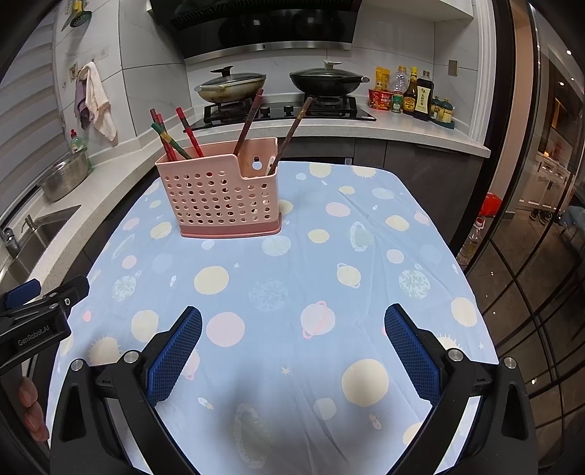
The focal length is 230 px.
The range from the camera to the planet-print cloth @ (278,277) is 30.7 centimetres.
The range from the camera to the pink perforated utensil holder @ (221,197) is 31.8 centimetres.
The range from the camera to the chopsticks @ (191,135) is 29.0 centimetres.
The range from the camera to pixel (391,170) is 77.7 centimetres.
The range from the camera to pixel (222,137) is 68.2 centimetres.
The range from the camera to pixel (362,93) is 102.7 centimetres.
